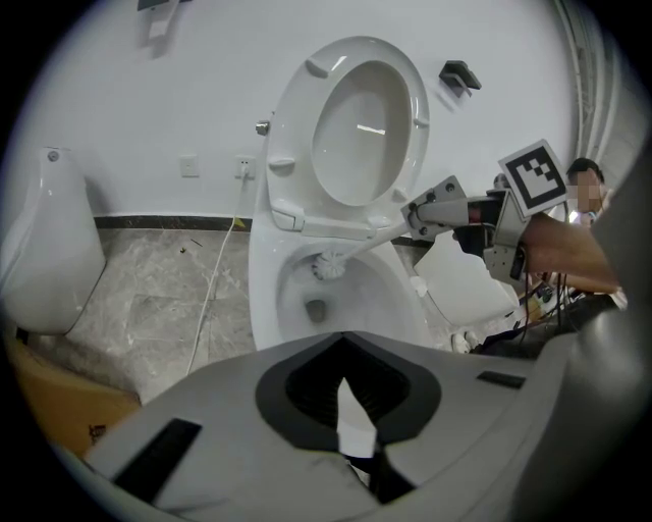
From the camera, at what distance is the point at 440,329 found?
31.01 inches

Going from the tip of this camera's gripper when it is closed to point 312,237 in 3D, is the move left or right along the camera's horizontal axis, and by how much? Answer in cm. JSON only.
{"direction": "left", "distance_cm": 6.7}

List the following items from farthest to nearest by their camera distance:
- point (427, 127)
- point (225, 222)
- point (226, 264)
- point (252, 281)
point (225, 222) → point (226, 264) → point (427, 127) → point (252, 281)

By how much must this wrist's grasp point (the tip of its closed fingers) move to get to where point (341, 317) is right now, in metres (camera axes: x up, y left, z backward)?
(-0.141, -0.005, -0.357)

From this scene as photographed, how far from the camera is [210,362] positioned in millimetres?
367

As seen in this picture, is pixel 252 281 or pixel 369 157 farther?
pixel 369 157

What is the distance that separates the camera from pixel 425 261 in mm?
981

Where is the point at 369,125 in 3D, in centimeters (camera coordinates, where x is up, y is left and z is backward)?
(29.8, -7.2, -28.3)

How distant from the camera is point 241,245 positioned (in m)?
0.709

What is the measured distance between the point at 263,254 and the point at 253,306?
0.104 metres

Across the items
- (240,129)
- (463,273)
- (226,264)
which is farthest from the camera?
(463,273)

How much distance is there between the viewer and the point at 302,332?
379 mm

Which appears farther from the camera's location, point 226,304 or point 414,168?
point 226,304

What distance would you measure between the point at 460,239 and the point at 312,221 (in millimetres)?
278

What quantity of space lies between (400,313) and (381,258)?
145mm

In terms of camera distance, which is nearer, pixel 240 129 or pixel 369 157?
pixel 369 157

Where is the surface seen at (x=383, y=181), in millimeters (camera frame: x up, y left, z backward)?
(182, -112, -344)

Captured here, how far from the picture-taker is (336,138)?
28.4 centimetres

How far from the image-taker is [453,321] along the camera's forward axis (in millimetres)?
804

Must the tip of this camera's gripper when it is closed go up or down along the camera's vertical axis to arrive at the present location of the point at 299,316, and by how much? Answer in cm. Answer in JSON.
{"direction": "down", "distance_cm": 11.7}

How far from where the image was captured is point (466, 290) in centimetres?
73.0

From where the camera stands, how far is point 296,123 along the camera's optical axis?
0.208 metres

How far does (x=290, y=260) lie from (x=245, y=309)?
403mm

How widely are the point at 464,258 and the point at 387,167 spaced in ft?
2.477

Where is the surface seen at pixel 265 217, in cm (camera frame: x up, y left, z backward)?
(8.9, 16.6, -32.6)

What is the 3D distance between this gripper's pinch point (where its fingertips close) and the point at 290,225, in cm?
26.2

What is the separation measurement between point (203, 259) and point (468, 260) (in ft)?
4.485
